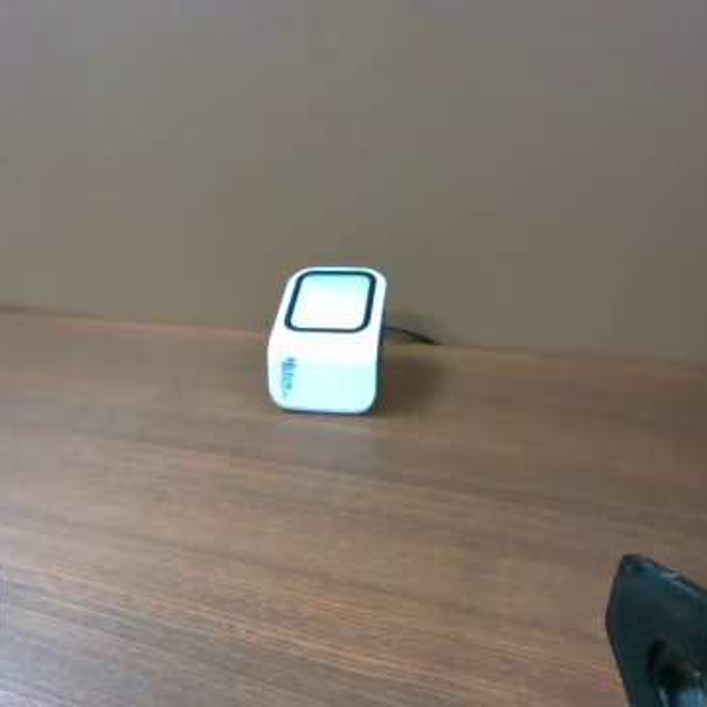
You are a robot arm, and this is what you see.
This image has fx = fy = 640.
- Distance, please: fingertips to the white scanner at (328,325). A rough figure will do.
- 44 centimeters away.
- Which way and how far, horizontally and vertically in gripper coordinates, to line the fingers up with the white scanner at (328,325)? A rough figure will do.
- Move 2 centimeters right and 13 centimeters down.
